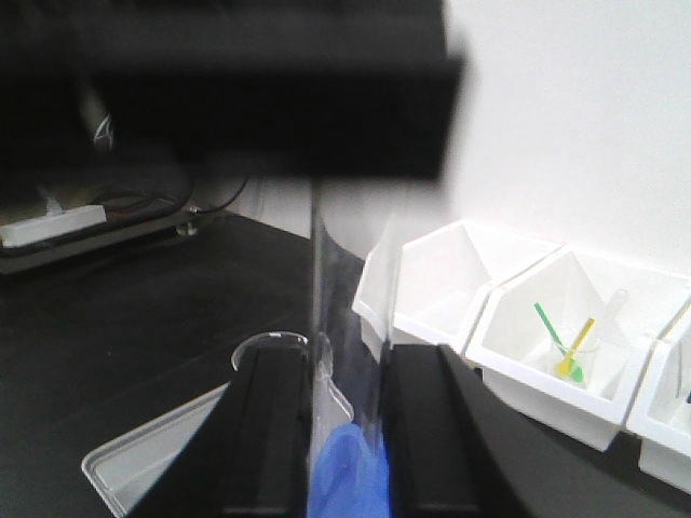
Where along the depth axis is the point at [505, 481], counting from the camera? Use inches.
The depth is 2.6 inches.

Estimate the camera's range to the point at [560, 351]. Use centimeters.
Around 59.3 centimeters.

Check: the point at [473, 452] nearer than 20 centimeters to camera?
Yep

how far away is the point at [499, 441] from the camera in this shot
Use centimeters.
About 7.5 centimeters from the camera.

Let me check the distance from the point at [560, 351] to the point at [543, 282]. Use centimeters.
~8.3 centimeters

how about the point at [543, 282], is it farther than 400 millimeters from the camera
Yep

